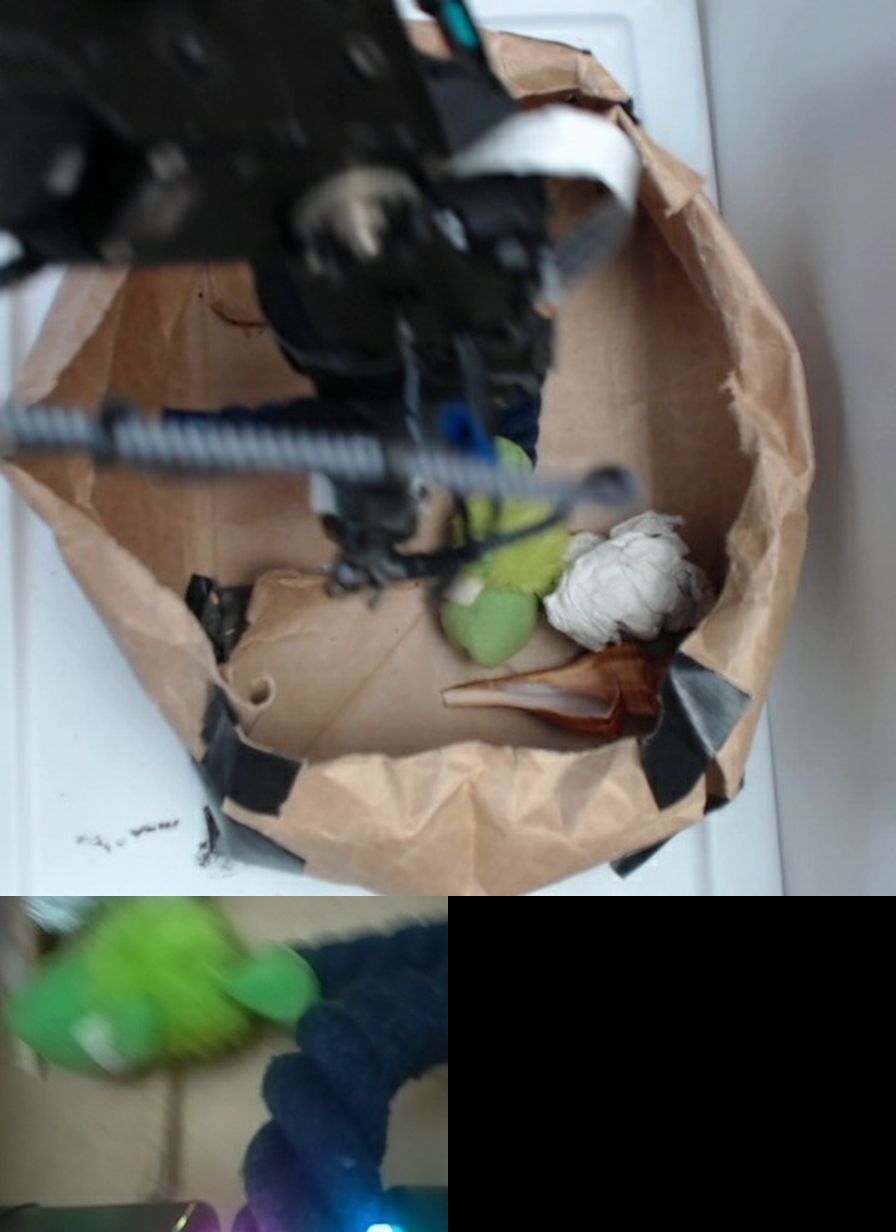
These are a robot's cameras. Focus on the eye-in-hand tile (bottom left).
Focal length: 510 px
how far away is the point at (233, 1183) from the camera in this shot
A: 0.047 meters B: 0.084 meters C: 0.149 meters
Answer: C
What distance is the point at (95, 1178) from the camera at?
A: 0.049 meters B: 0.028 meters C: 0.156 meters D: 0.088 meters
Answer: C
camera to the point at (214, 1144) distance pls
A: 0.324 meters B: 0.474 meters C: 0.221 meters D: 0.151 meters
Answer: D
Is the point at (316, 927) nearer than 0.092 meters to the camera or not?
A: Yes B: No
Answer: B
